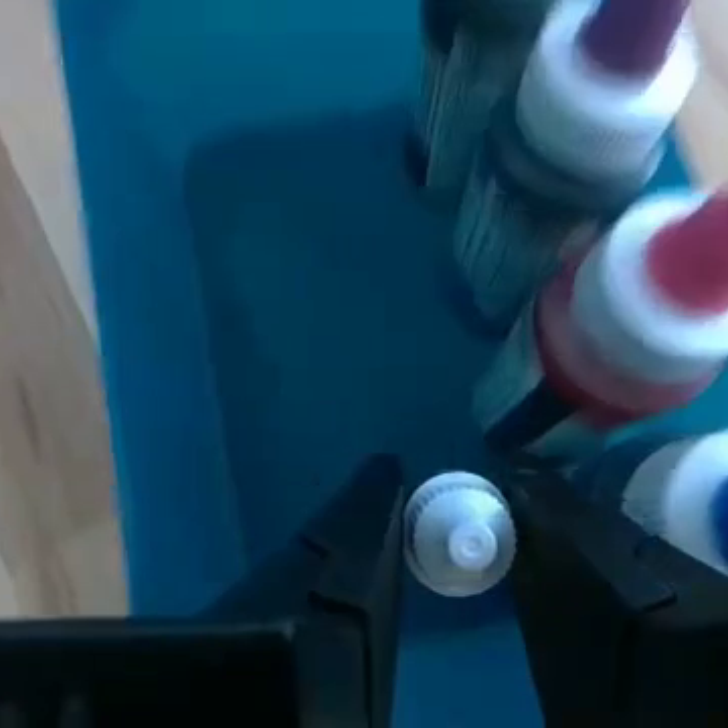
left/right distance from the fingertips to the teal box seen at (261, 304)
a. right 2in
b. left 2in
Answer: b.
